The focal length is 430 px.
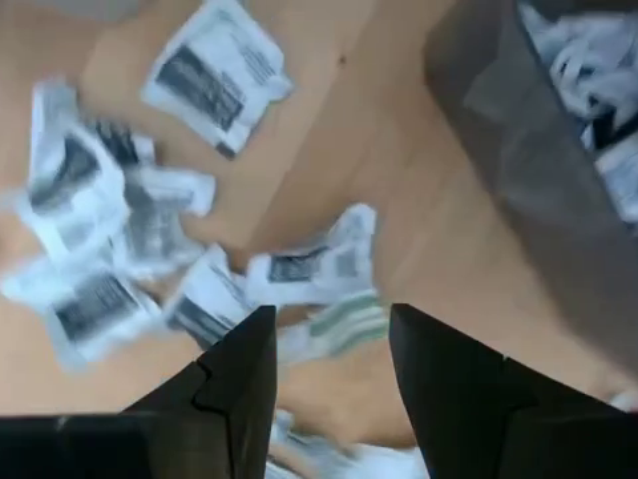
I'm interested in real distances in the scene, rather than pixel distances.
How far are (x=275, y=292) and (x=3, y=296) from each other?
11.9 centimetres

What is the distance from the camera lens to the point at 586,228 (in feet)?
0.62

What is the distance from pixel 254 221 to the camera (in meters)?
0.19

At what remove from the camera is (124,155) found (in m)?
0.17

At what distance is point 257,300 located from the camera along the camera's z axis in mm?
187

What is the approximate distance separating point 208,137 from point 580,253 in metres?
0.17

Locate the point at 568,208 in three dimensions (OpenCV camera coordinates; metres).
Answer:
(0.103, -0.013, 0.185)

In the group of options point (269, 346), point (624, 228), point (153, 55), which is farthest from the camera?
point (624, 228)

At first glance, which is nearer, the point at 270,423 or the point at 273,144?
the point at 270,423

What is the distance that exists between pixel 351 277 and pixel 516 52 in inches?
4.42

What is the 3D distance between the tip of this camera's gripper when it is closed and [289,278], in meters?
0.08

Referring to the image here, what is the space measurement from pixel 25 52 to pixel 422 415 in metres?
0.19

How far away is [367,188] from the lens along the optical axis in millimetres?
190

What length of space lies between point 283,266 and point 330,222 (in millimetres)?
28

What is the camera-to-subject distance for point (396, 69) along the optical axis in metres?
0.18

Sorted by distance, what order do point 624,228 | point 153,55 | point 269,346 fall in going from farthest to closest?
point 624,228
point 153,55
point 269,346

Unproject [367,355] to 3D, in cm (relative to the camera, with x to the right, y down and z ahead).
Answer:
(2.3, 5.5, 20.5)

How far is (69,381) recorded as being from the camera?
0.620 ft

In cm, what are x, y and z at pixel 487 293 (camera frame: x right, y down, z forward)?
(7.8, 2.5, 20.6)

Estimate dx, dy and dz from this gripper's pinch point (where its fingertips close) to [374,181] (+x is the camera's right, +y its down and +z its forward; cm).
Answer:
(2.1, -4.5, 8.0)

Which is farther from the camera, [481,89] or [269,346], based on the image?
[481,89]

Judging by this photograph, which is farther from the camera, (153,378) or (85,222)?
(153,378)

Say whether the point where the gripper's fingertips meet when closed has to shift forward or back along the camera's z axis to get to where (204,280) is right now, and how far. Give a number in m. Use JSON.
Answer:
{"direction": "forward", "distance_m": 0.073}

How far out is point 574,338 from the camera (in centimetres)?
21.7

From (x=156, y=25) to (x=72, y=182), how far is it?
70 mm

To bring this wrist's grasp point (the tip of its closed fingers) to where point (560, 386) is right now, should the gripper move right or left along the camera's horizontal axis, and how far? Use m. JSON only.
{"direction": "right", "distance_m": 0.033}

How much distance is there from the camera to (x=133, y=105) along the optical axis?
0.17 meters
